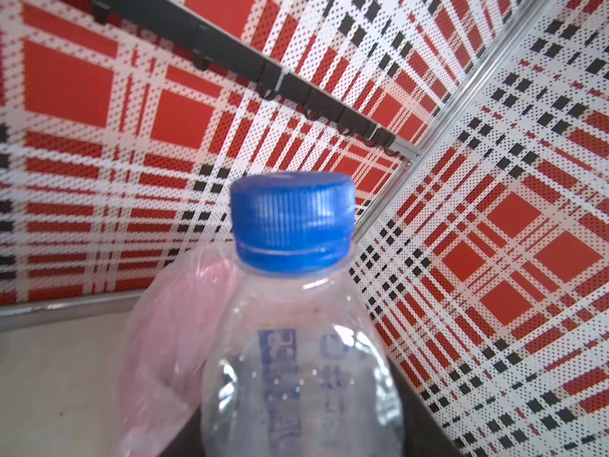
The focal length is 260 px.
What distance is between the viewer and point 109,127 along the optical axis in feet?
1.042

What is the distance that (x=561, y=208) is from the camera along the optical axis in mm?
488

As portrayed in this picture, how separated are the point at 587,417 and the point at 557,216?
34.8cm

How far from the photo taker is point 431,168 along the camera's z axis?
2.183 feet

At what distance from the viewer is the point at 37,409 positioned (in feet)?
1.100

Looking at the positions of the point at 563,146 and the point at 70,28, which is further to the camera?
the point at 563,146

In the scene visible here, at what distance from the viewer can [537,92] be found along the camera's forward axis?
51.5 cm

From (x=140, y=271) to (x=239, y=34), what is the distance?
442 mm

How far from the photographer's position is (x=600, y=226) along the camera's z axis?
450 mm

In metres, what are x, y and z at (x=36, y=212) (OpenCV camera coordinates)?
(-0.358, -0.020, 0.349)

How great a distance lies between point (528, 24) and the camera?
515 mm

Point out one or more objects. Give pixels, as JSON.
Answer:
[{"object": "ribbed blue cap", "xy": [293, 221]}]

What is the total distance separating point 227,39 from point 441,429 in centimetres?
33.7

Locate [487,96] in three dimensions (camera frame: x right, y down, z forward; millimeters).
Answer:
(420, -283, 577)

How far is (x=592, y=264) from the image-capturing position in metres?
0.457

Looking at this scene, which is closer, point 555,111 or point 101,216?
point 101,216

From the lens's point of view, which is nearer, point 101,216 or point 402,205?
point 101,216

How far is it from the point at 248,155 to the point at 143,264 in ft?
0.969
